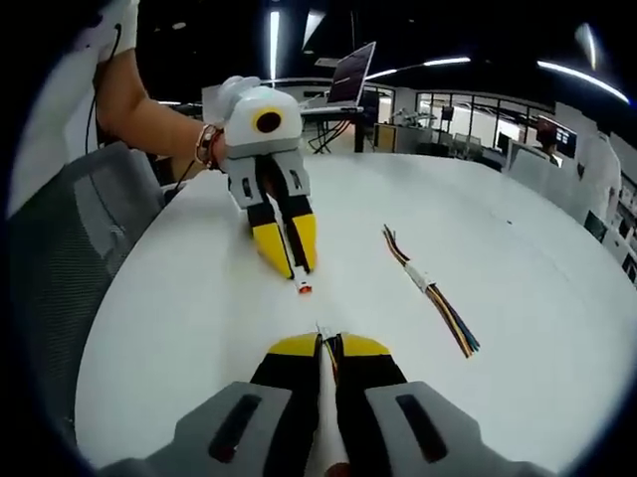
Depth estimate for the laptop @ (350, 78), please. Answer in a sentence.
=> The z-distance from the camera to the laptop @ (350, 78) is 55.5 cm.
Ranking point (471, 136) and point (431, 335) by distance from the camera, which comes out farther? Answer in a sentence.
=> Comparing point (431, 335) and point (471, 136), the more distant object is point (471, 136).
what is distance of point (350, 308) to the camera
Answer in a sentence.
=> Point (350, 308) sits 14.6 cm from the camera.
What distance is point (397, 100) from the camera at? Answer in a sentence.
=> From where the picture was taken, point (397, 100) is about 491.2 cm away.
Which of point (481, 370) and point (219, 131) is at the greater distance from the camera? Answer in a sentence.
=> In this photo, of point (481, 370) and point (219, 131), the more distant one is point (219, 131).
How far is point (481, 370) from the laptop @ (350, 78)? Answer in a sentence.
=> A straight line from point (481, 370) to the laptop @ (350, 78) would be 79.5 cm long.
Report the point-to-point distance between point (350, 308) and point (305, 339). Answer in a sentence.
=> Measured in 3D, the distance from point (350, 308) to point (305, 339) is 5.1 cm.
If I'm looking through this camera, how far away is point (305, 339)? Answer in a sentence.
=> The estimated depth of point (305, 339) from the camera is 10.5 cm.
